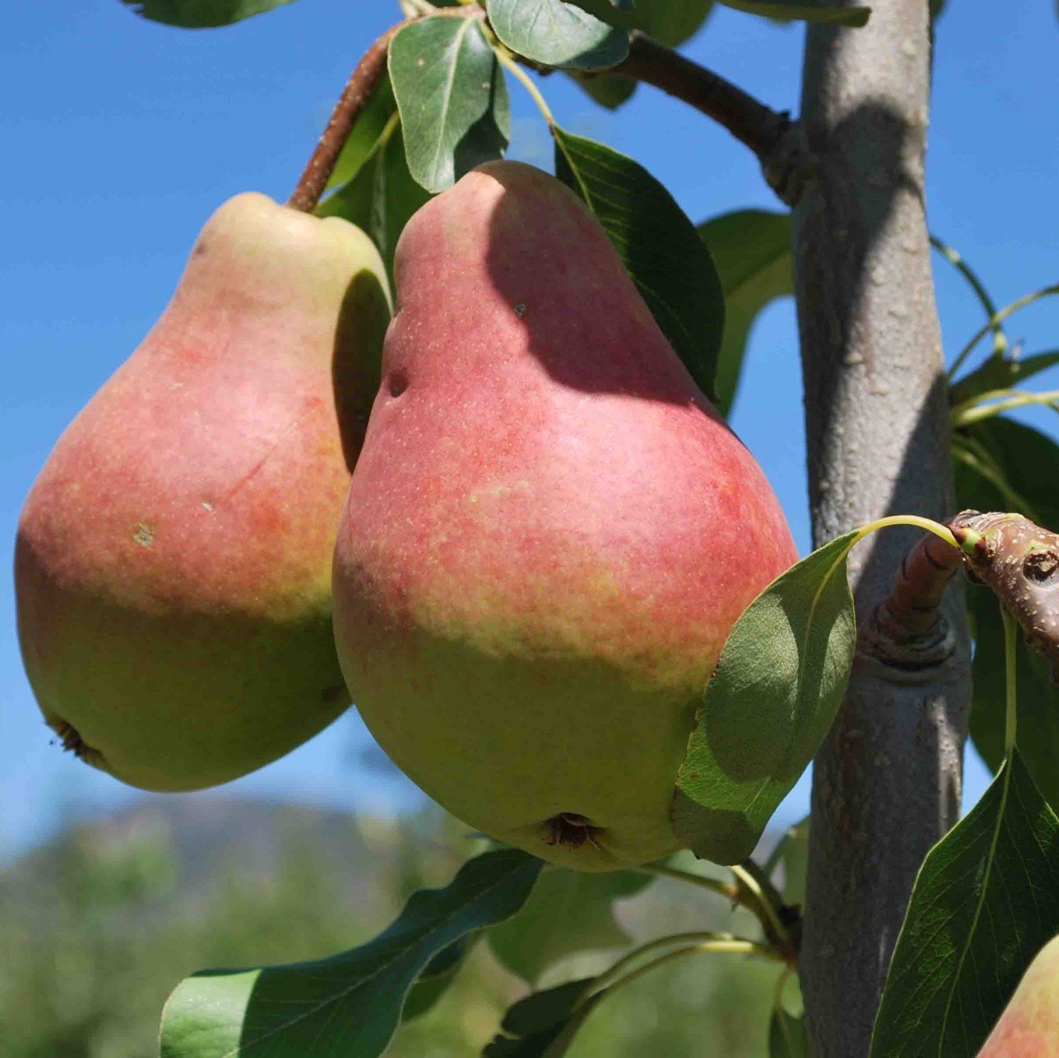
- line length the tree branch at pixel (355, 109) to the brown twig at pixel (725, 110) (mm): 68
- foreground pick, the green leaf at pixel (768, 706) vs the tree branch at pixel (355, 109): green leaf
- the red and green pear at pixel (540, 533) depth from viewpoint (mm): 295
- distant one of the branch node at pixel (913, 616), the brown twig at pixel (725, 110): brown twig
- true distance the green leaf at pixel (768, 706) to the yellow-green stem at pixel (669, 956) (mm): 114
